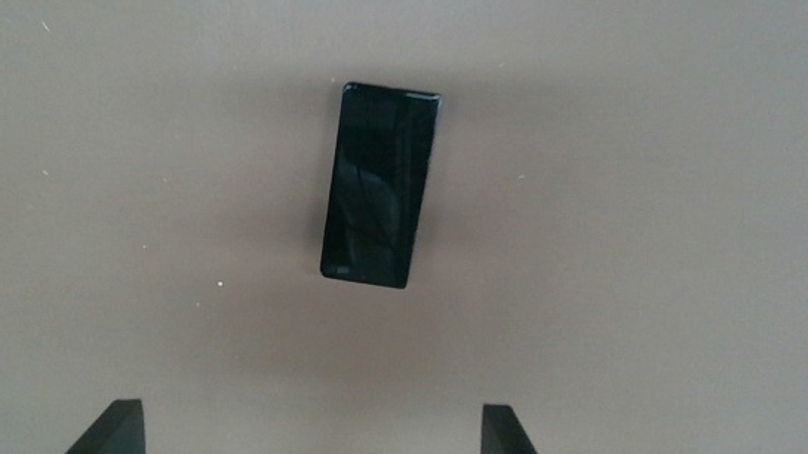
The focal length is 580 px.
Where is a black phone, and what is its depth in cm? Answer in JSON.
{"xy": [387, 123], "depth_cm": 42.4}
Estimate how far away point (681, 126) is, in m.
0.43
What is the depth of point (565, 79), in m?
0.42
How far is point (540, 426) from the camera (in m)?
0.53
